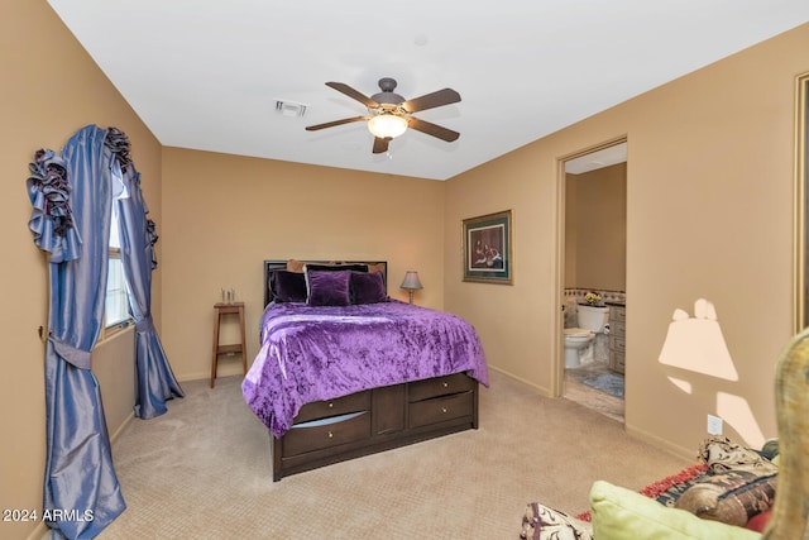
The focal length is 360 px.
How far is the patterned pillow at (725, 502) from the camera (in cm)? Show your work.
Edge pixels: (678, 496), (773, 501)
True size ≈ 20.2 cm
Size in the image = √((773 − 678)² + (501 − 496)²) = 95 px
Distance from the camera = focal length × true size ÷ size in the image = 360 × 20.2 ÷ 95 = 76.5 cm
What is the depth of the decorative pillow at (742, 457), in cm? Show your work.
Edge pixels: (699, 453), (772, 456)
True size ≈ 23.4 cm
Size in the image = √((772 − 699)² + (456 − 453)²) = 73 px
Distance from the camera = focal length × true size ÷ size in the image = 360 × 23.4 ÷ 73 = 115.4 cm
